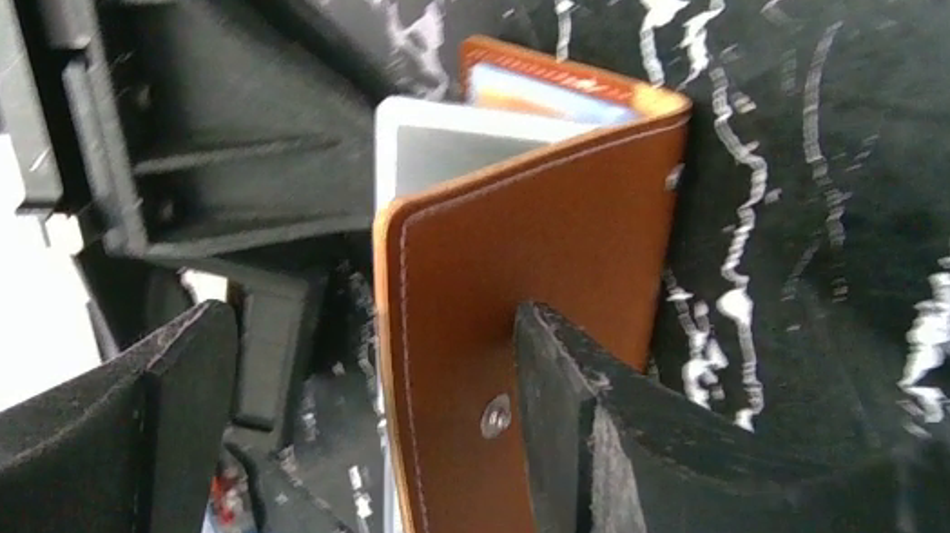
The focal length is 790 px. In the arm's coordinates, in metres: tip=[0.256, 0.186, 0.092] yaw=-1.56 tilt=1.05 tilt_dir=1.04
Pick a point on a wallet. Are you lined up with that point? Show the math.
Wallet: pixel (541, 229)
Where the gripper would land, going straight down: (646, 222)
Error right in the picture ≈ 0.016 m (as if seen from straight overhead; perspective puts the point's pixel left of the landing spot)
Error up in the picture ≈ 0.017 m
Picture right, in the arm's axes = (cos(yaw), sin(yaw)) = (cos(-1.56), sin(-1.56)) = (0.011, -1.000)
Picture up, in the arm's axes = (-sin(yaw), cos(yaw)) = (1.000, 0.011)
Move = error right * picture right + error up * picture up = 0.016 * (0.011, -1.000) + 0.017 * (1.000, 0.011) = (0.017, -0.016) m
Goal = tip + move = (0.256, 0.186) + (0.017, -0.016) = (0.273, 0.170) m
Distance to move = sqrt(0.017^2 + (-0.016)^2) = 0.023 m
Lined up (within 0.02 m)? 0.023 >= 0.02, so no
